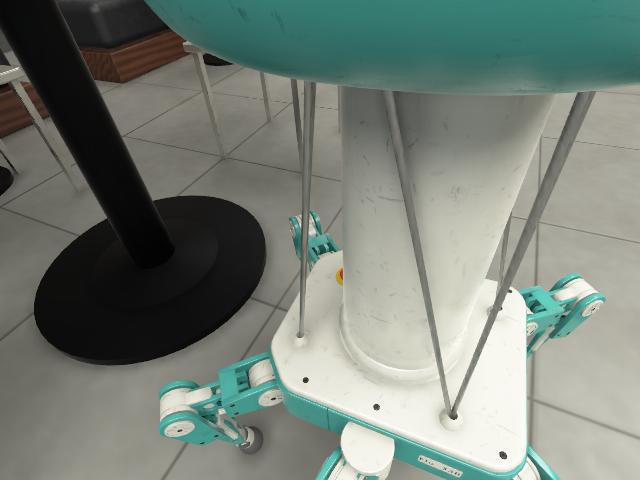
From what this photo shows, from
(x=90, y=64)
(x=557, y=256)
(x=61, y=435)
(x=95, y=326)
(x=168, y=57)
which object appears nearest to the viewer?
(x=61, y=435)

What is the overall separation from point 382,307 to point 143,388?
0.656 metres

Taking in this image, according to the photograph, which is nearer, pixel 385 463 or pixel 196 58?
pixel 385 463

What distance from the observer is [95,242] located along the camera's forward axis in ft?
3.678

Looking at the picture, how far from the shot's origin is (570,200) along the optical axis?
118.4 cm

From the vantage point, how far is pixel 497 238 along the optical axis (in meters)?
0.336

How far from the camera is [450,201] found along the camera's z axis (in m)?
0.278

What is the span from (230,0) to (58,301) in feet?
3.605

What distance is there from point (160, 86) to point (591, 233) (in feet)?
7.683

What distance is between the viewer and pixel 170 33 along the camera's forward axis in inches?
99.17

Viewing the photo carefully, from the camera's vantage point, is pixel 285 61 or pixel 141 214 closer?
pixel 285 61

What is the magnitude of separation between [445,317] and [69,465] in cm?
76.5

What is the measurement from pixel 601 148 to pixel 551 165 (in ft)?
5.087

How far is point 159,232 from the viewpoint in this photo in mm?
956

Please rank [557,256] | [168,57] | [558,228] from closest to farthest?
[557,256] → [558,228] → [168,57]

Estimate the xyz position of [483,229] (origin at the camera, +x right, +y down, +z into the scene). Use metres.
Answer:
(0.140, -0.009, 0.306)

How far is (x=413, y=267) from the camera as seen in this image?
33.3 centimetres

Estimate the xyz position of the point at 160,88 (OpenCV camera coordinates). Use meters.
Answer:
(-0.983, -0.934, 2.198)

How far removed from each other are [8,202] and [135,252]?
0.829 m

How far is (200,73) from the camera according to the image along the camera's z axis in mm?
1270

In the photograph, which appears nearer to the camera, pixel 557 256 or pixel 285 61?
pixel 285 61

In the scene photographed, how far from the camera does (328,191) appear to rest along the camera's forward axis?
1.297m

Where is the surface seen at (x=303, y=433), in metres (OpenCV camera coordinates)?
(-0.032, 0.380, 0.701)
